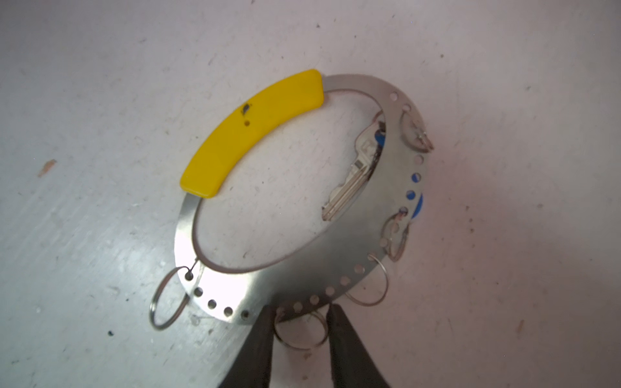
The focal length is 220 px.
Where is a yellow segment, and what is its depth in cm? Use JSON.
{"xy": [294, 96], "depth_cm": 10.5}
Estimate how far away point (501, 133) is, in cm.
12.1
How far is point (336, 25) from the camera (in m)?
0.12
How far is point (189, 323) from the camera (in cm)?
10.1
